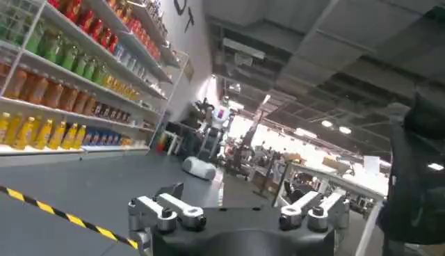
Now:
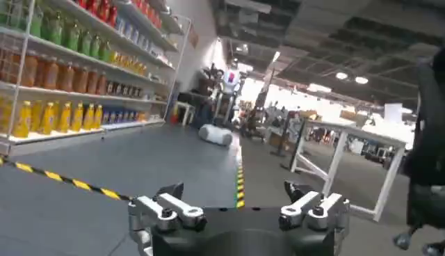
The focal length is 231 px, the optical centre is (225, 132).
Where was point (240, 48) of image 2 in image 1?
[233, 87]
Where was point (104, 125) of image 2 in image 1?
[85, 146]
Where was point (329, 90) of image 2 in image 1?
[314, 136]
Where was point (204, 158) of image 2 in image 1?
[184, 192]
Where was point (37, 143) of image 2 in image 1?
[6, 157]
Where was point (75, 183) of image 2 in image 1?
[39, 205]
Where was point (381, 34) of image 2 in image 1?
[363, 90]
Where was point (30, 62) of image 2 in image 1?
[19, 75]
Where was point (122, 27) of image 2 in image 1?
[120, 54]
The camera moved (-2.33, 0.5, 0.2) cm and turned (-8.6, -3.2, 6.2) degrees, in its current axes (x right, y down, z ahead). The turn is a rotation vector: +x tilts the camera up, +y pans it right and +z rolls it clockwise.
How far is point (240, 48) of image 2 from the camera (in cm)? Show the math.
Same point in image 1: (233, 87)
Lens distortion: small
Corrected for the turn = (233, 87) rotated by (8.6, 3.2, -6.2) degrees = (239, 48)
Disparity in x = 239 - 240 = -1 px, too small to triangulate
Depth: about 786.2 cm
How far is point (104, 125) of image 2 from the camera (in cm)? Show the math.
Same point in image 1: (85, 146)
Lens distortion: small
Corrected for the turn = (85, 146) rotated by (8.6, 3.2, -6.2) degrees = (103, 125)
Disparity in x = 103 - 104 = -1 px, too small to triangulate
Depth: about 257.0 cm
